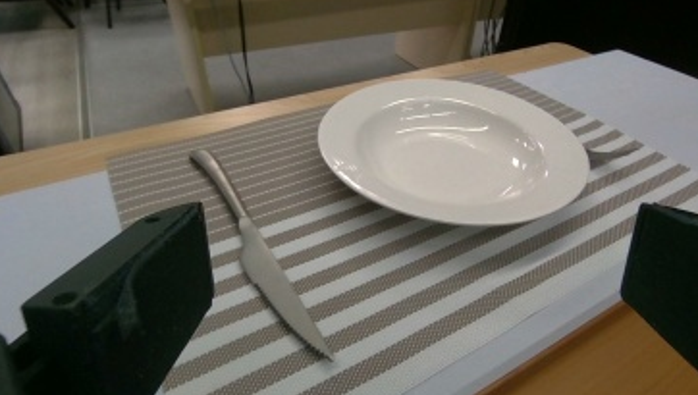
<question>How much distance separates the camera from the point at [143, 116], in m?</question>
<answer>1.878 metres</answer>
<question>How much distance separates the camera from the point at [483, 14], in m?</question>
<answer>1.831 metres</answer>
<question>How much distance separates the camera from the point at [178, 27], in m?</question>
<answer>1.718 metres</answer>
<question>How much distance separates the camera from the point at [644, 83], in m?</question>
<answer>0.512 metres</answer>
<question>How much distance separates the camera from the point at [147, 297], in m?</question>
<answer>0.070 metres</answer>
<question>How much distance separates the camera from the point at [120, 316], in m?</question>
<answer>0.062 metres</answer>
